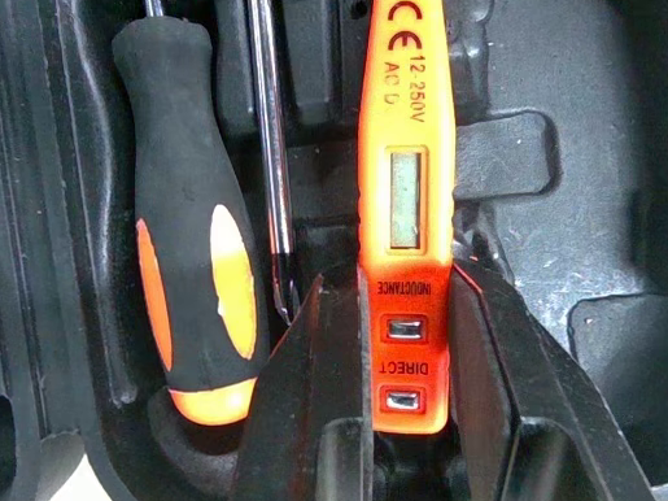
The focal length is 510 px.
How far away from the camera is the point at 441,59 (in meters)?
0.087

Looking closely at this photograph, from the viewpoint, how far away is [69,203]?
10.2cm

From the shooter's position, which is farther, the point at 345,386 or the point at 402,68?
the point at 402,68

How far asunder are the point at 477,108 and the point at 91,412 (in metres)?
0.100

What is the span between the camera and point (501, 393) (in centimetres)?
6.2

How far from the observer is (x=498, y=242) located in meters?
0.114

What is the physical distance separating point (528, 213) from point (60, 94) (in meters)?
0.100

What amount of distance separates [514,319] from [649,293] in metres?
0.055

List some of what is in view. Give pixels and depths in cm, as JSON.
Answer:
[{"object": "slim orange tester screwdriver", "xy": [406, 184], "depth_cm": 8.9}]

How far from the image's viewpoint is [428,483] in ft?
0.336

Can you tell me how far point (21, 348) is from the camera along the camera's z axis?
4.09 inches

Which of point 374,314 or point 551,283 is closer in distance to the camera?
point 374,314

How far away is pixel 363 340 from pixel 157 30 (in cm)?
7.6

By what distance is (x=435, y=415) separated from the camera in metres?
0.097

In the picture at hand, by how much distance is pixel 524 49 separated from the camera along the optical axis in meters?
0.112

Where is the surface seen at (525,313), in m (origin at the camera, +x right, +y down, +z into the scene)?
(0.030, 0.010, 0.078)

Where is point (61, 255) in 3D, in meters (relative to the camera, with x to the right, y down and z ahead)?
(-0.053, 0.001, 0.102)
